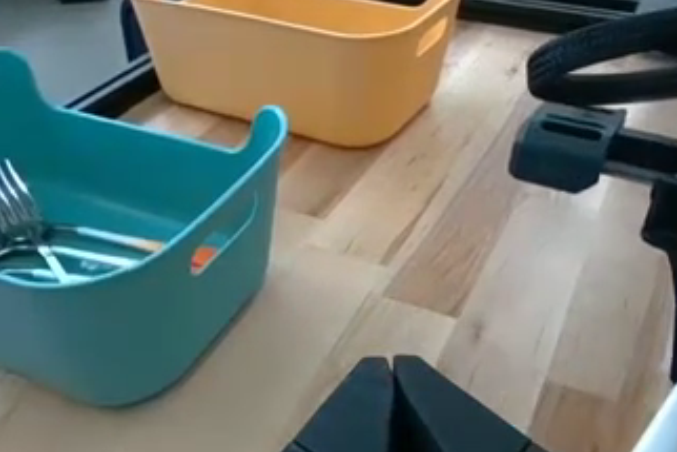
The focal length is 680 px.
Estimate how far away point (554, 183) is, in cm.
25.4
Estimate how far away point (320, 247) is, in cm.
34.8
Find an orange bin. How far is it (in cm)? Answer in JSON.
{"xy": [261, 43], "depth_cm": 39.7}
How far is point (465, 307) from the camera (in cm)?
31.3
